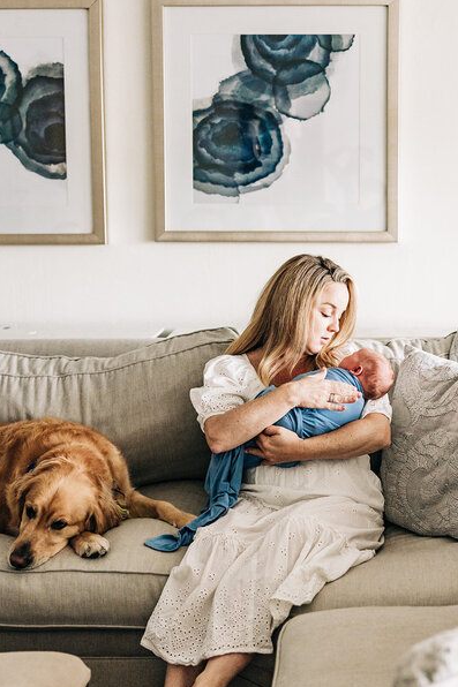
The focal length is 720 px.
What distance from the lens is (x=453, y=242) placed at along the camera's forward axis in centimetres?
271

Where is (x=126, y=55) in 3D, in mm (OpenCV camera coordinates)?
(-381, -1069, 2677)

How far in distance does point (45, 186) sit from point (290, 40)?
105 centimetres

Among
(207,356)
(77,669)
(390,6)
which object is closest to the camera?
(77,669)

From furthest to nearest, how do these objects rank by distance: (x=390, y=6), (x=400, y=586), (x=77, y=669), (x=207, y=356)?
(x=390, y=6) → (x=207, y=356) → (x=400, y=586) → (x=77, y=669)

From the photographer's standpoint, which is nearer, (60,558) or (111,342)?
(60,558)

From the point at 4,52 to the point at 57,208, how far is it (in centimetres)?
60

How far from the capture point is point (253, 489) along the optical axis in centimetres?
188

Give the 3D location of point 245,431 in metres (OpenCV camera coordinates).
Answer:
(0.04, 0.22, 1.81)

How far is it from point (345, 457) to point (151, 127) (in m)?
1.52

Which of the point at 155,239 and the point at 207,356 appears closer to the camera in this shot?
the point at 207,356

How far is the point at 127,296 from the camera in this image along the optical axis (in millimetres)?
2765

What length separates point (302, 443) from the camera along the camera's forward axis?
1802 millimetres

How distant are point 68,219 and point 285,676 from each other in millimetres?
1973

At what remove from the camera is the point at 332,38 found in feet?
8.63

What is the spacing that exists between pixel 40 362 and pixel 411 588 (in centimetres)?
130

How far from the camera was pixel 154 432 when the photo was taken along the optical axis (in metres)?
2.14

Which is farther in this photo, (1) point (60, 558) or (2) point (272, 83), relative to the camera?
(2) point (272, 83)

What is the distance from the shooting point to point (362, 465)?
1.90 metres

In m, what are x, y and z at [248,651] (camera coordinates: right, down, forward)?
(0.04, 0.63, 1.47)

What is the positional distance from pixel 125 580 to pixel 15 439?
22.9 inches

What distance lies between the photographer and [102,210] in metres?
2.70

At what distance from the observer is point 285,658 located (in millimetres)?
1265
